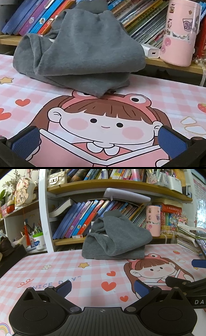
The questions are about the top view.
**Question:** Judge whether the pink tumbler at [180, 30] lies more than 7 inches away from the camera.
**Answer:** yep

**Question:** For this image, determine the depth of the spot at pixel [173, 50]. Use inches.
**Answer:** 16.0 inches

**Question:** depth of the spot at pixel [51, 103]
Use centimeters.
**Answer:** 27.7 centimeters

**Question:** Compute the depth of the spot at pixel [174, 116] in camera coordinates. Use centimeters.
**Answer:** 27.8 centimeters

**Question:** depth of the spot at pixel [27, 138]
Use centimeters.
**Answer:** 10.4 centimeters

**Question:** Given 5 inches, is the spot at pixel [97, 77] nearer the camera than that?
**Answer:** nope

